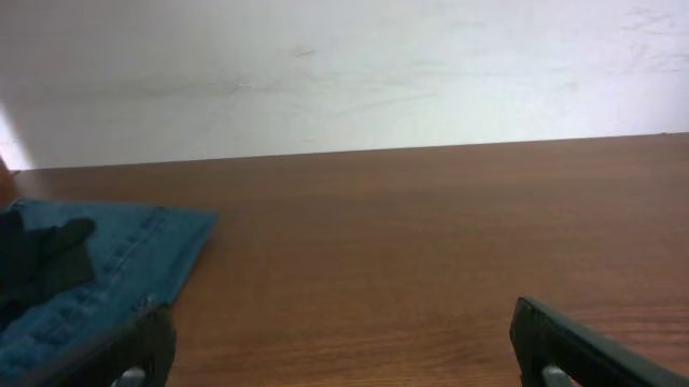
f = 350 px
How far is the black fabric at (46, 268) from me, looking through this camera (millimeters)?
294
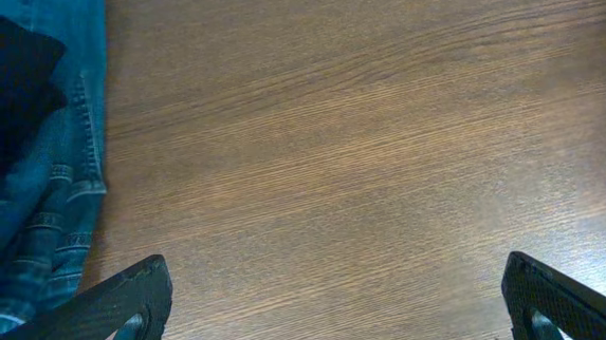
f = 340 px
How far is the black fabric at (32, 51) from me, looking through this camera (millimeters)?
279
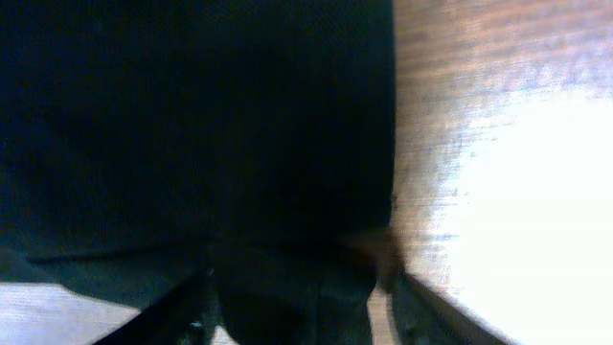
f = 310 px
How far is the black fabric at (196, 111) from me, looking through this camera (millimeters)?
83
